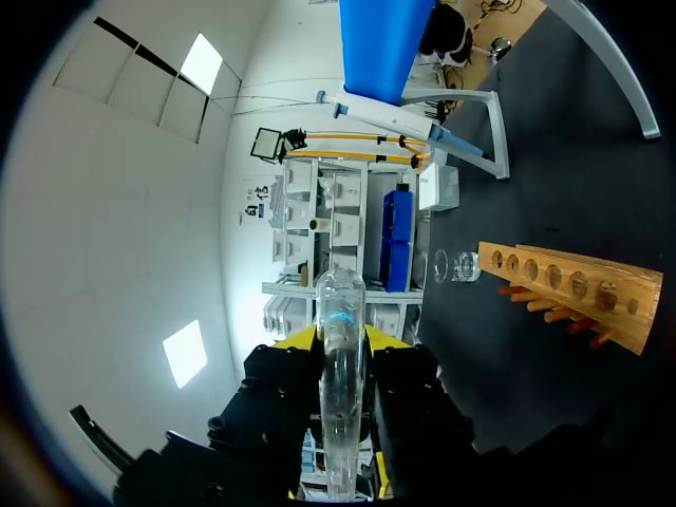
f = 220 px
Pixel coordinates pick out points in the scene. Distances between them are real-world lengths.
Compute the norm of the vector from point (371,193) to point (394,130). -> In the real scene, point (371,193) and point (394,130) are separated by 2.13 metres, point to point.
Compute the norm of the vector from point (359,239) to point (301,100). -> In the real scene, point (359,239) and point (301,100) are separated by 1.85 metres, point to point.
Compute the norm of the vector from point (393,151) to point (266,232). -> In the real scene, point (393,151) and point (266,232) are separated by 1.65 metres, point to point.
